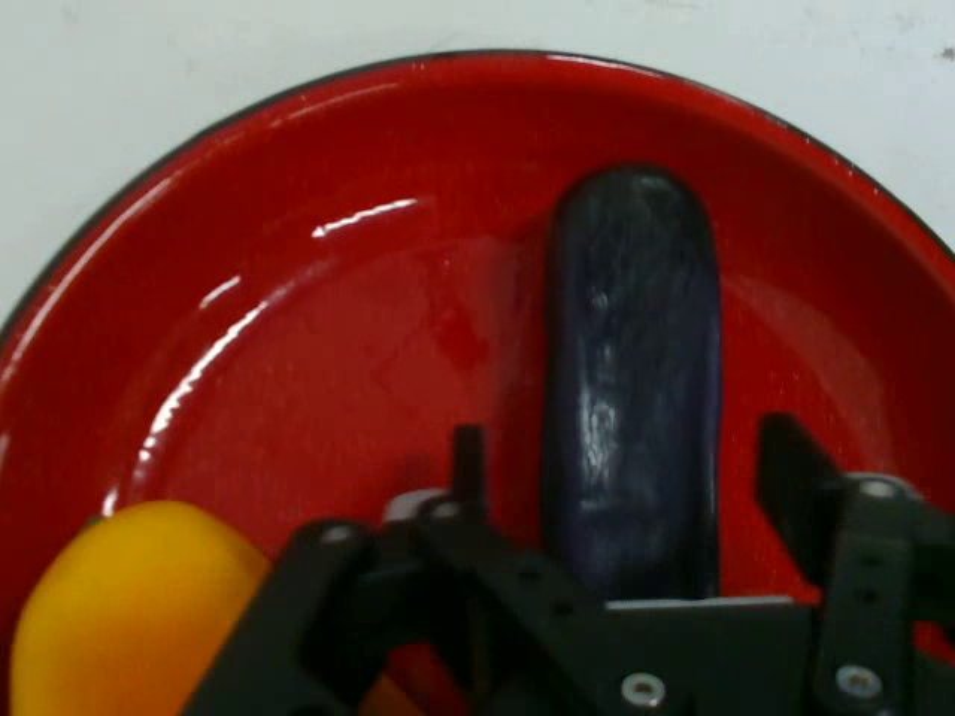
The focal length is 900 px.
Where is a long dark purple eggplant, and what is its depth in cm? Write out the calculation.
Location: (631, 388)
Edges: (544, 382), (720, 384)
Span in pixels = √((720 − 544)² + (384 − 382)²) = 176 px
Actual span ≈ 3.6 cm
Distance from the camera = focal length × actual span / span in pixels = 900 × 3.6 / 176 = 18.4 cm
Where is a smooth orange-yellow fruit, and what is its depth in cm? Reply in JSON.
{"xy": [127, 612], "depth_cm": 16.0}
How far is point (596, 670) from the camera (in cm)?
9.8
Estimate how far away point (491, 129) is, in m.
0.22
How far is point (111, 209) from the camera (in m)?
0.19
